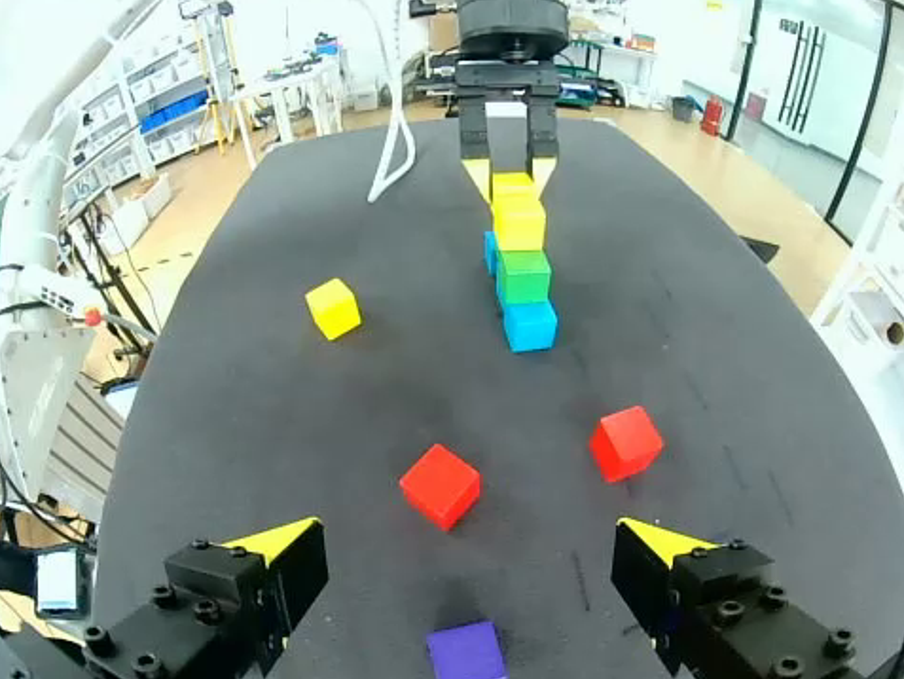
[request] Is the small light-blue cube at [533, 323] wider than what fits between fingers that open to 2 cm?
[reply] yep
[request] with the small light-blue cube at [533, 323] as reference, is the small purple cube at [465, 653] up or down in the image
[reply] down
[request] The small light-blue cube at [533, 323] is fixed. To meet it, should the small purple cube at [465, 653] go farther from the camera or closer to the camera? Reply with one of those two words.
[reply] farther
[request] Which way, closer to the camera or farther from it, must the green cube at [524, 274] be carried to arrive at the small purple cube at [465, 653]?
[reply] closer
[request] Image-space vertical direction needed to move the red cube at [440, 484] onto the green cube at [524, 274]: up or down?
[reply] up
